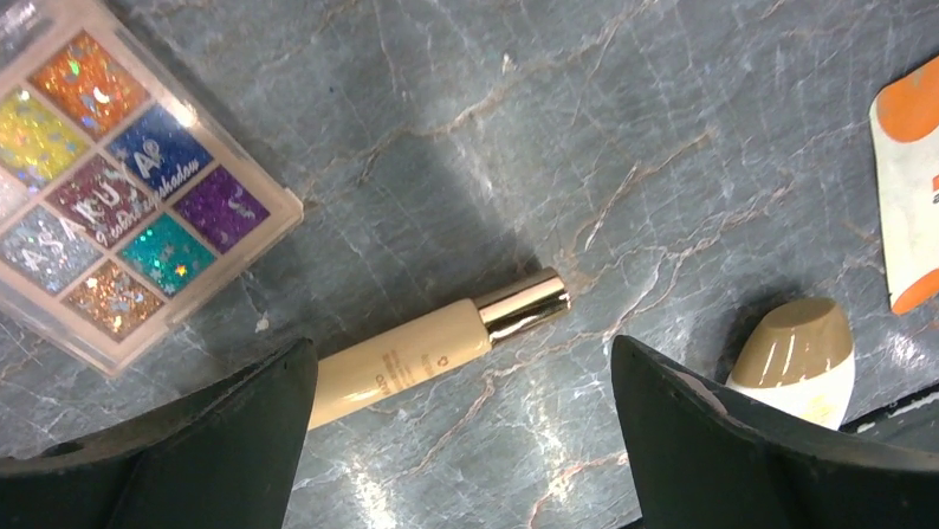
fingertip-to-eyeshadow palette distance (inches) = 3.8
the cream tube at (454, 334) distance from fingertips (inches) = 0.3
